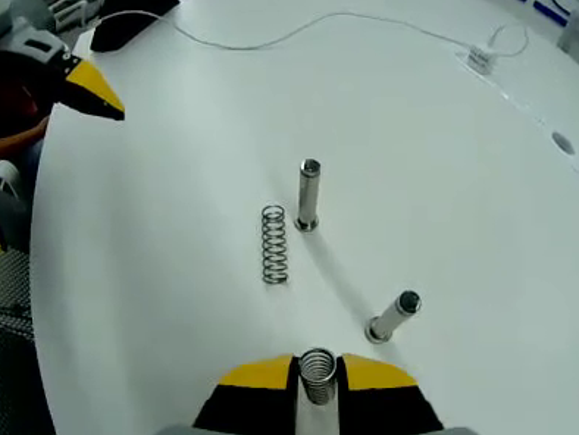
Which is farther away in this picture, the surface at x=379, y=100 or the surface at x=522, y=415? surface at x=379, y=100
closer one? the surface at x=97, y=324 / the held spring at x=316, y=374 held spring at x=316, y=374
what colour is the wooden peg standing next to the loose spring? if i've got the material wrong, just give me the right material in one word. metal
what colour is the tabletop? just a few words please white or pale grey
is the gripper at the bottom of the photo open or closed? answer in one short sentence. it's closed around a metal spring.
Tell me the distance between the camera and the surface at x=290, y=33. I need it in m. 0.393
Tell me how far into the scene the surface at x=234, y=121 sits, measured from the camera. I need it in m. 0.278
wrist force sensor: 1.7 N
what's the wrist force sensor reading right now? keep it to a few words 1.7 N
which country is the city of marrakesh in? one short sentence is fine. marrakesh is in morocco.
